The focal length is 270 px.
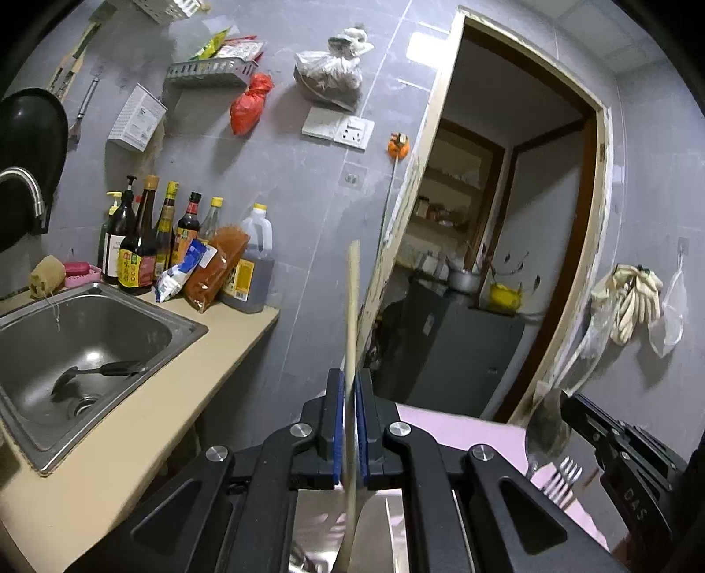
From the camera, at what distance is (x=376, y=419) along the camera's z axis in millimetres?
86

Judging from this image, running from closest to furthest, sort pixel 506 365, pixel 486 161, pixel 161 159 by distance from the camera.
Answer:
pixel 161 159, pixel 506 365, pixel 486 161

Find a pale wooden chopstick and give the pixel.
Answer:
[350,309]

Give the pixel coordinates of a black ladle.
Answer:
(104, 370)

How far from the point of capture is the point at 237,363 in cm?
42.2

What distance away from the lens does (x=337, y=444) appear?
7.7 cm

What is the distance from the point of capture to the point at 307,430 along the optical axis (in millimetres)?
79

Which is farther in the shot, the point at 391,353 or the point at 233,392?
the point at 391,353

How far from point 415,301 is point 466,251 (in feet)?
2.615

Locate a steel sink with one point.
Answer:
[38,348]

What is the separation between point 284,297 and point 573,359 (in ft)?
2.895

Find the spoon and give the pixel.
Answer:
(547, 422)

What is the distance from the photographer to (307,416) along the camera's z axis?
0.089 metres

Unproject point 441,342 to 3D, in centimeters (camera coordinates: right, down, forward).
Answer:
(39.8, 15.2, 110.9)

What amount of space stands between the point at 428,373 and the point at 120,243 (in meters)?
1.206

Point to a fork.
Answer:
(562, 477)

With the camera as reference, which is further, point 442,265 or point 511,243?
point 442,265

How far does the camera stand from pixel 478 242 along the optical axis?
181.2cm

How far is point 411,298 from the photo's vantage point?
1.491m

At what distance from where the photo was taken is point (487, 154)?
1.706 meters

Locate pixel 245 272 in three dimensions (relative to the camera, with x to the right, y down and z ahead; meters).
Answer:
(-0.232, -0.078, 0.579)

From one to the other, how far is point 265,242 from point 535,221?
58.14 inches

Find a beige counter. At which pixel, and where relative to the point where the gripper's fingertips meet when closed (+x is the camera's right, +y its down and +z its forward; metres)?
[146,432], offset (-0.218, 0.100, 0.079)
